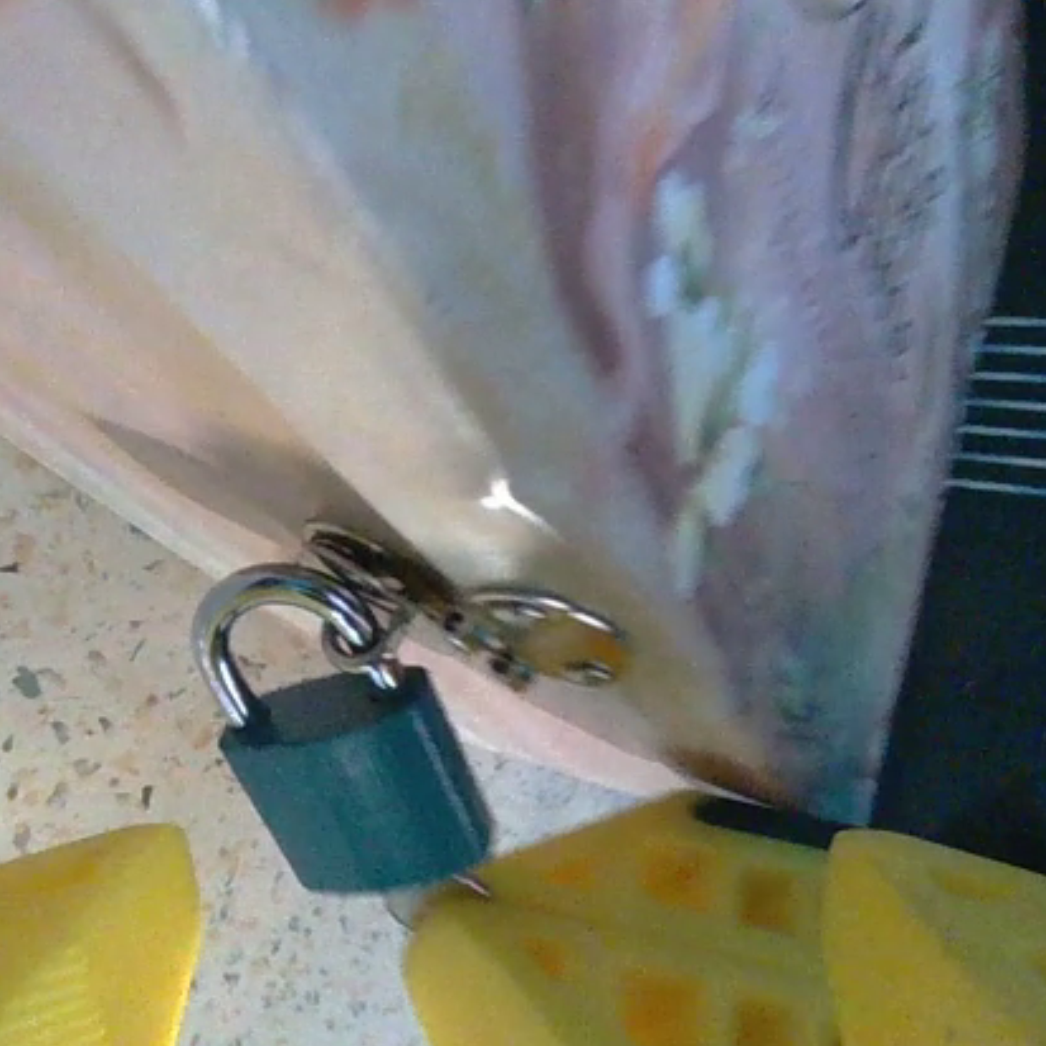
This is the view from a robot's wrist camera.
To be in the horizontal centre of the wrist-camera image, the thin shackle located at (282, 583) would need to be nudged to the right.
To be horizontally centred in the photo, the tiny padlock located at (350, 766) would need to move right.
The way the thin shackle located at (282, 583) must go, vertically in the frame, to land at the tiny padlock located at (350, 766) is down.
